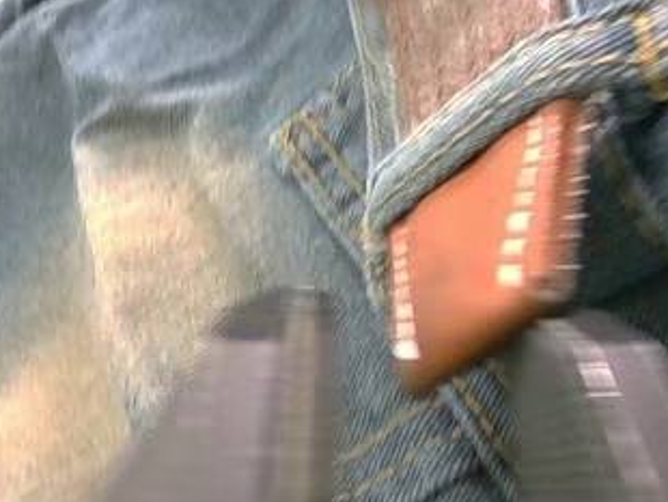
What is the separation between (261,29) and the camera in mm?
170

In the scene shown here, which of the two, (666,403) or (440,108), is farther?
(440,108)

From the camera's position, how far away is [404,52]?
118mm

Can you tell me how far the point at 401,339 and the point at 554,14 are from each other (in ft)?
0.148

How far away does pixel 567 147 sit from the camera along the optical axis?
0.092m

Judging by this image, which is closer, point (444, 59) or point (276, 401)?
point (276, 401)

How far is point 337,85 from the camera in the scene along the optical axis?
0.476ft

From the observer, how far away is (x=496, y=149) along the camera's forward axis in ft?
0.368

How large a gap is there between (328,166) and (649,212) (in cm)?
5.9

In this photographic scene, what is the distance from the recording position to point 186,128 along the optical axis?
168 mm

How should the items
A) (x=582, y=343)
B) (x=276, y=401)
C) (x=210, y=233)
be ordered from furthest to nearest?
(x=210, y=233) → (x=582, y=343) → (x=276, y=401)

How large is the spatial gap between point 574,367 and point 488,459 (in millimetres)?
16

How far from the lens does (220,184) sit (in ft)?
0.511

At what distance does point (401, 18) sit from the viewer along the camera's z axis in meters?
0.121

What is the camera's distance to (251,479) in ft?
0.206

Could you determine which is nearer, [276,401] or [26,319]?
[276,401]

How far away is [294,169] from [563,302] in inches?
2.26

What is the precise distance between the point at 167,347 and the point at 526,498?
0.217 feet

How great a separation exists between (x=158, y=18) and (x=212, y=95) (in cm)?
3.4

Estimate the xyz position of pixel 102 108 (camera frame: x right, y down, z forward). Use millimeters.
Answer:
(-49, -30, 181)

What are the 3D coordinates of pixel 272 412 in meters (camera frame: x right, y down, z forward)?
(-0.005, 0.014, 0.070)

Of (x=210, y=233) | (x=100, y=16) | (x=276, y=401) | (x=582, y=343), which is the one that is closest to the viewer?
(x=276, y=401)

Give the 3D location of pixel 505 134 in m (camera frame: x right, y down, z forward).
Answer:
(0.022, -0.015, 0.111)
